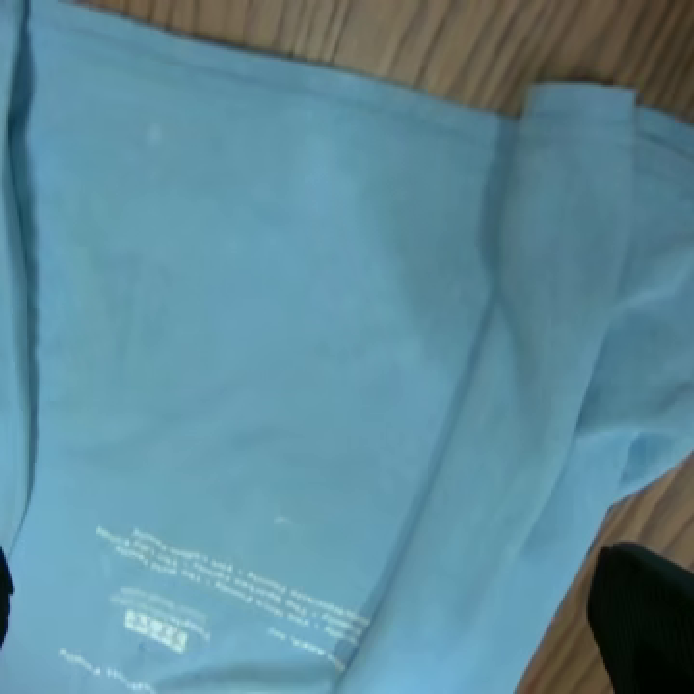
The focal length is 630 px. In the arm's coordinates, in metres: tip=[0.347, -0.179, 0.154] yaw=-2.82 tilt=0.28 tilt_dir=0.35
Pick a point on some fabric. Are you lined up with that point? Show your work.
Fabric: at (374, 317)
Going straight down, the gripper lands at: (419, 262)
Error right in the image ≈ -0.015 m
Error up in the image ≈ -0.024 m
Image right, in the arm's axes = (cos(yaw), sin(yaw)) = (cos(-2.82), sin(-2.82)) = (-0.949, -0.316)
Image up, in the arm's axes = (-sin(yaw), cos(yaw)) = (0.316, -0.949)
Move = error right × image right + error up × image up = -0.015 × (-0.949, -0.316) + (-0.024) × (0.316, -0.949) = (0.007, 0.028) m
Goal = tip + move = (0.347, -0.179) + (0.007, 0.028) = (0.354, -0.151) m
Length of the move = √(0.007² + 0.028²) = 0.029 m
Lined up (within 0.02 m)? 0.029 ≥ 0.02, so no
